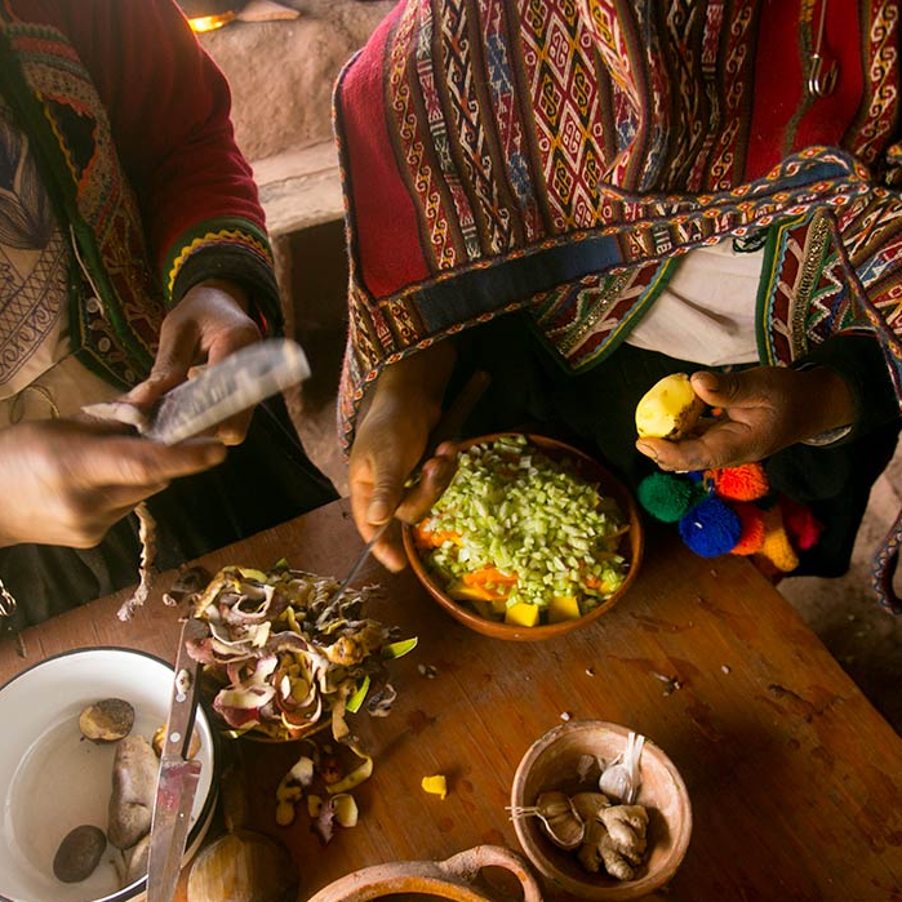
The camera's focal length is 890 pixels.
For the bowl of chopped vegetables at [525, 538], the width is 20.8 cm.
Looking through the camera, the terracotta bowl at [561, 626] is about 76.0 cm away.
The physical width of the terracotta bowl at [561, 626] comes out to 20.1 cm.
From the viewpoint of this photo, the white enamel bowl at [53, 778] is 72.5 cm away.
